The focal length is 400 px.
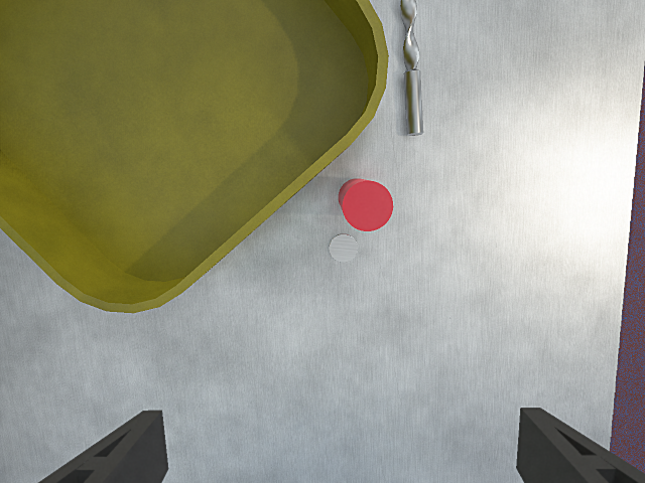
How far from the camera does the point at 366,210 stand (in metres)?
0.237

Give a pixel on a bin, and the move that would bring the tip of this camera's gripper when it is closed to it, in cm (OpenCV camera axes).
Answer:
(170,130), offset (-12.3, -12.9, 23.0)

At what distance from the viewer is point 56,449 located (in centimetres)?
36.5

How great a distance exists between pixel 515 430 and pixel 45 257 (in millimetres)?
408

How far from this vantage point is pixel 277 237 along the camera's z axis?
32.9cm

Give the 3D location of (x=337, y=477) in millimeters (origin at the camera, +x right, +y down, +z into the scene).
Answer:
(14, 220, 367)

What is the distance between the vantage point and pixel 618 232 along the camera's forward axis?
1.068 feet

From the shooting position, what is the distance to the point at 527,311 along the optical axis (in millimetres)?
338

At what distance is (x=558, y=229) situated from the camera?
32.6 centimetres

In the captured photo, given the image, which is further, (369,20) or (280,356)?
(280,356)

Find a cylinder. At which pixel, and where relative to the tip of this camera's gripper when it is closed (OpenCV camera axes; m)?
(365,204), offset (0.022, -0.063, 0.155)

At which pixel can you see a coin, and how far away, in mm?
(343,248), 328 mm

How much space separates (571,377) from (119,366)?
0.400m

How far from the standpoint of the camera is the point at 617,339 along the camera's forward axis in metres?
0.342

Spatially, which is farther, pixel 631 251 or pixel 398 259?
pixel 631 251

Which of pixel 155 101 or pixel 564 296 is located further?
pixel 564 296

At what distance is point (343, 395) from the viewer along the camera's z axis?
0.353 meters

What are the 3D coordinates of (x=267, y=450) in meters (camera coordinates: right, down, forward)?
(-0.050, 0.192, 0.363)

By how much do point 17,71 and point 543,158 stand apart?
41.7 cm

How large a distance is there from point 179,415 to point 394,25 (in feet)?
1.229
